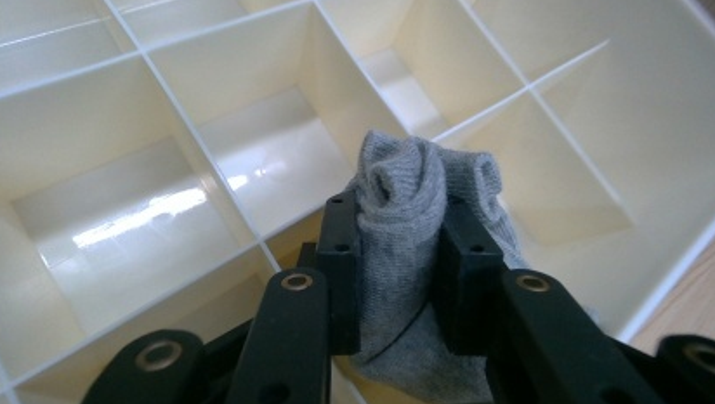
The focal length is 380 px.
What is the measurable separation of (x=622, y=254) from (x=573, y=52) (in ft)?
0.341

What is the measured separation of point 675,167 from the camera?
15.2cm

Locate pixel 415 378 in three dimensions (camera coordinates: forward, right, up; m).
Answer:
(0.083, 0.013, -0.039)

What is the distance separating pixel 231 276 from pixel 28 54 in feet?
0.398

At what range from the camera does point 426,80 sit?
18.6 cm

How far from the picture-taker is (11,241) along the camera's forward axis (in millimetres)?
112

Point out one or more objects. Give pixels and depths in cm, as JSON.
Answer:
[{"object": "cream box", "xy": [146, 210], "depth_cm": 13.8}, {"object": "grey sock", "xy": [405, 229], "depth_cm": 8.4}]

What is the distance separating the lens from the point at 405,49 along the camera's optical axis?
186 mm

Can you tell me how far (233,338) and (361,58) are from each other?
0.153m

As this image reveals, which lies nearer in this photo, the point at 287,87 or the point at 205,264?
the point at 205,264

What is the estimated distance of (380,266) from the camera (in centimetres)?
8.5

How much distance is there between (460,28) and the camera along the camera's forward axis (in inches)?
6.09

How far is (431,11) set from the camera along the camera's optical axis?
0.162 m

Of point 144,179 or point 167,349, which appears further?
point 144,179

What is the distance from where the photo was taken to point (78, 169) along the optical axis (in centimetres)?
13.2

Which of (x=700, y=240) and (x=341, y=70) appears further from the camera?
(x=341, y=70)

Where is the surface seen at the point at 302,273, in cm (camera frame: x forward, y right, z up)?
(7.5, -1.1, -1.4)

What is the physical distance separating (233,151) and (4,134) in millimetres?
69
